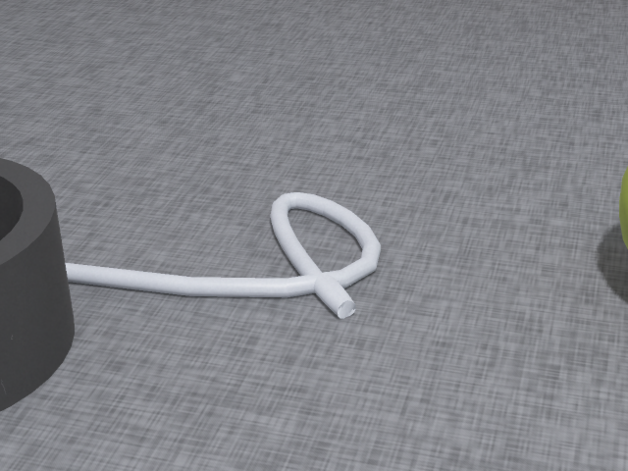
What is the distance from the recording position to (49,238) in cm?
33.8

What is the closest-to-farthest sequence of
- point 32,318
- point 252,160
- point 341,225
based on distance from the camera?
point 32,318 < point 341,225 < point 252,160

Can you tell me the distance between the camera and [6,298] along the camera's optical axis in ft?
1.055

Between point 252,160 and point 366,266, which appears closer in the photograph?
point 366,266

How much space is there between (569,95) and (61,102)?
24.9 centimetres

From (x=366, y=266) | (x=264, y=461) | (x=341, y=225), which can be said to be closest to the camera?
(x=264, y=461)

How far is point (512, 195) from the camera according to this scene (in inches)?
17.62

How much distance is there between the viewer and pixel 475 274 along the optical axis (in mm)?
396

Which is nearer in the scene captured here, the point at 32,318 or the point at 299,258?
the point at 32,318

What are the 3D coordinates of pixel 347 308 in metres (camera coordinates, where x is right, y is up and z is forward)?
(0.011, -0.025, 0.372)

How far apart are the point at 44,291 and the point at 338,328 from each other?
9.7 centimetres

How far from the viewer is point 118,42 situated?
614mm

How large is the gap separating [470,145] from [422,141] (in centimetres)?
2.2

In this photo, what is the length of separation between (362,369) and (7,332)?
11.0cm

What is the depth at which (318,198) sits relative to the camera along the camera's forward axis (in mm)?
435

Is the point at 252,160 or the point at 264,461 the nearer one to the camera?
the point at 264,461

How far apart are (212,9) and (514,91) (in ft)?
0.690

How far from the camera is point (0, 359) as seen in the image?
32.7 cm

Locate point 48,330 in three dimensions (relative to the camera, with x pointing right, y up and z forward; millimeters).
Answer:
(-83, -30, 343)

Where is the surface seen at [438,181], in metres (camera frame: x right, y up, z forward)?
(0.052, 0.023, 0.460)

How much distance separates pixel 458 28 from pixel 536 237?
23.6 centimetres

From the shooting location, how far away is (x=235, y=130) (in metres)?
0.509

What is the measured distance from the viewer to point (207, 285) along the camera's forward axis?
383mm
